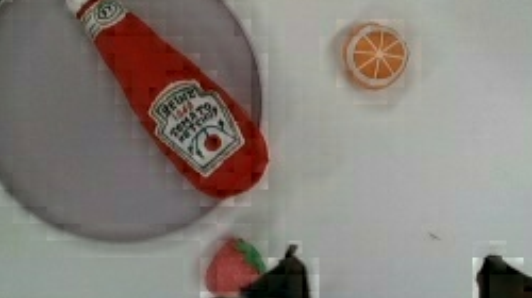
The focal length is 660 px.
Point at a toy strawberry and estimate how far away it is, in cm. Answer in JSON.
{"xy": [233, 267], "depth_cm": 54.1}
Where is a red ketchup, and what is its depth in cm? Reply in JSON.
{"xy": [171, 113], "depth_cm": 49.5}
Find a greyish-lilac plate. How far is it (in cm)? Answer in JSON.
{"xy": [37, 150], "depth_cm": 53.2}
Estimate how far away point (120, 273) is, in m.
0.554
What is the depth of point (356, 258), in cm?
56.3
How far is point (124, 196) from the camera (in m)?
0.541
